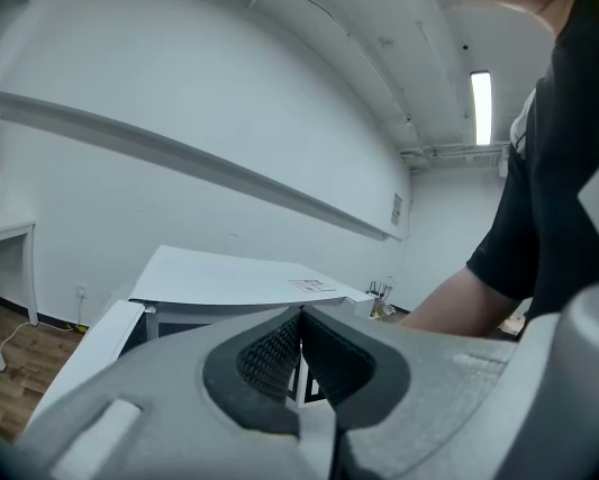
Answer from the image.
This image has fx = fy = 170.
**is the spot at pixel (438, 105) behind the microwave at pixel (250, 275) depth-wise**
Yes.

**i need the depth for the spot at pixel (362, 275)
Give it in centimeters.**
Approximately 261.9 cm.

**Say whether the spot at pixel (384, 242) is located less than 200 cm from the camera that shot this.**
No.

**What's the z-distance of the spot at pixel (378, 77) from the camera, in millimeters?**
Approximately 1374 mm.

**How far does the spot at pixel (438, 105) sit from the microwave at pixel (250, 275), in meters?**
Approximately 3.058 m.

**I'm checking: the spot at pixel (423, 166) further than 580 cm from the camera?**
No.

